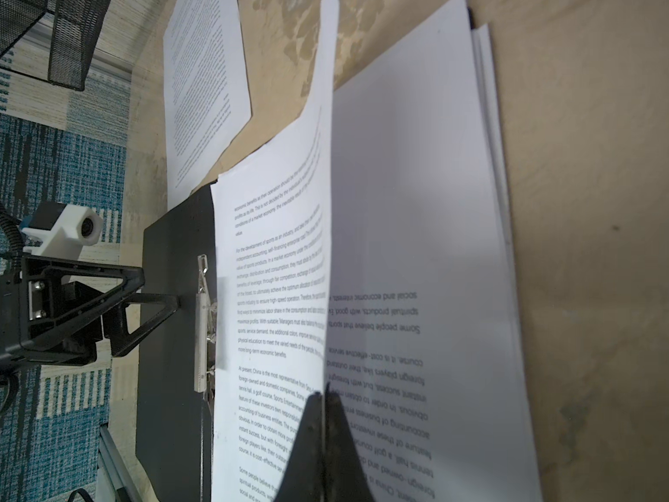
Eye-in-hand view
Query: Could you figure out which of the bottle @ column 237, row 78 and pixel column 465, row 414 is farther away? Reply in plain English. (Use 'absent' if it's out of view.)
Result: absent
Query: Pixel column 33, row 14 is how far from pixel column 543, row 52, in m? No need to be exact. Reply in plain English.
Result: Close to 0.77 m.
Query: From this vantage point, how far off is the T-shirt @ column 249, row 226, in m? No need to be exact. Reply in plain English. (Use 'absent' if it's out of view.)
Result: absent
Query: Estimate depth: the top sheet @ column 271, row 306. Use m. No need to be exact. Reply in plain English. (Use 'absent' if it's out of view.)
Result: Maybe 0.20 m.
